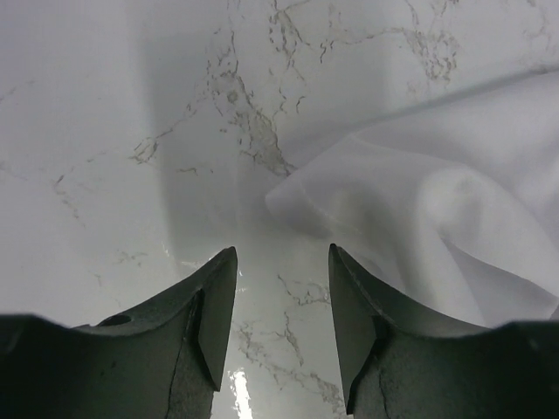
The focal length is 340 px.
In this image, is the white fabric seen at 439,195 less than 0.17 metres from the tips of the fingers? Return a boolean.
true

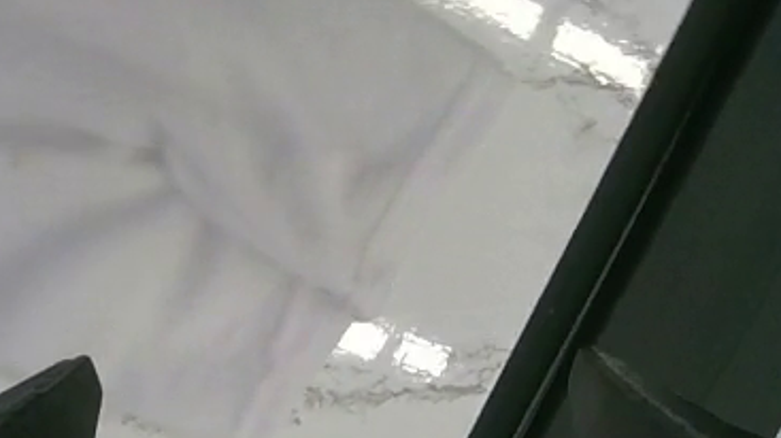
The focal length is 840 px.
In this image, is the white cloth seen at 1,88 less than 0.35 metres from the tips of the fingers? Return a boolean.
true

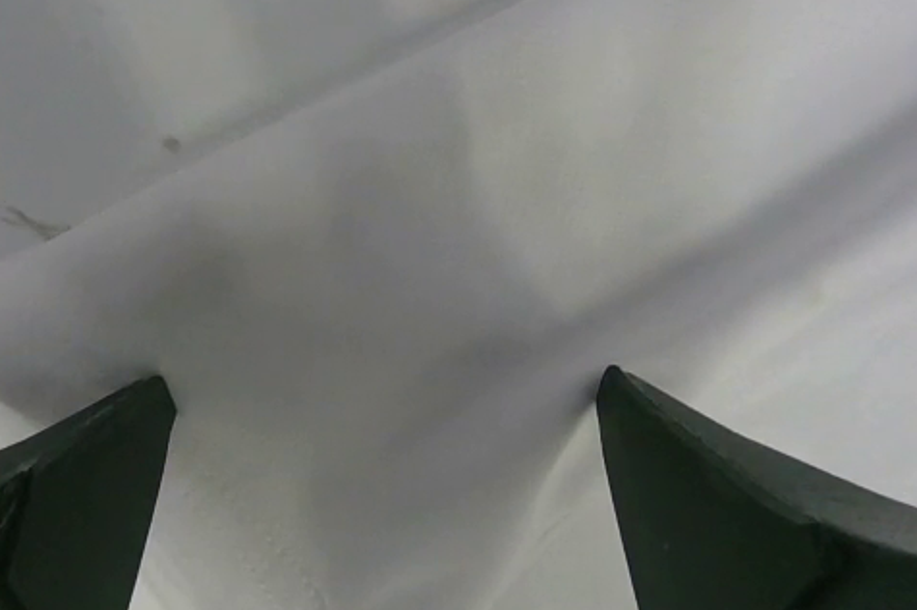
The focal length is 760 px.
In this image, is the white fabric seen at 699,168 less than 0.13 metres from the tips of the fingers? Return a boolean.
true

